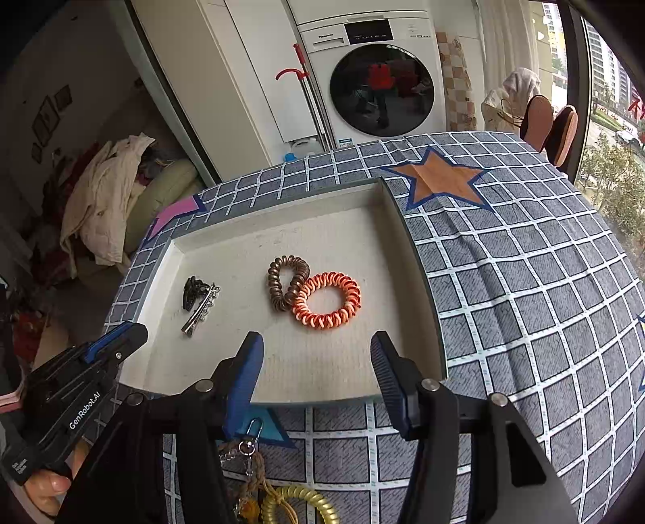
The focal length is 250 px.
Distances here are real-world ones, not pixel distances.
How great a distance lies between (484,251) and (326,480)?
0.23 meters

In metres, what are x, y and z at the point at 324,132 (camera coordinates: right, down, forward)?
(0.040, -0.667, 1.025)

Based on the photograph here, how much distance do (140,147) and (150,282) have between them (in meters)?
1.02

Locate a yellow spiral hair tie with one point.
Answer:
(298, 504)

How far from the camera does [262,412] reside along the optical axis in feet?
0.55

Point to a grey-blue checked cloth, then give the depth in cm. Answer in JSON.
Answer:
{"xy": [524, 282], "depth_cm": 16.3}

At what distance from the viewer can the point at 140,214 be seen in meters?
0.80

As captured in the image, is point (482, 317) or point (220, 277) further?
point (220, 277)

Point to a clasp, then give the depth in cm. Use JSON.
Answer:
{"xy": [250, 439], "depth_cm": 14.9}

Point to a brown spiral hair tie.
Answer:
(287,288)

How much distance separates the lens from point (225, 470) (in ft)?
0.47

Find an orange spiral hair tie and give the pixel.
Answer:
[329,300]

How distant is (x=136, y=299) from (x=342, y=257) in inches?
12.58

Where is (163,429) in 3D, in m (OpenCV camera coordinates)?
(-0.052, 0.053, 0.061)

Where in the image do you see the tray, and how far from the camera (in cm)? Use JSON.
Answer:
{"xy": [419, 290], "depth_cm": 17.3}

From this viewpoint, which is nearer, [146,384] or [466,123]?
[146,384]

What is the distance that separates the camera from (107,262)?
804mm

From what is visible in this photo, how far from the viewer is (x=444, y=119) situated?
969mm

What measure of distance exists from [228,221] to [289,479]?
0.918ft

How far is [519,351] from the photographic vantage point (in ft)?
0.44

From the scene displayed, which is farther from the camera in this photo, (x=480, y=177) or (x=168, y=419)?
(x=480, y=177)

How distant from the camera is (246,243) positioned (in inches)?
11.55

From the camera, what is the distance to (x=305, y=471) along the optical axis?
13.3 cm
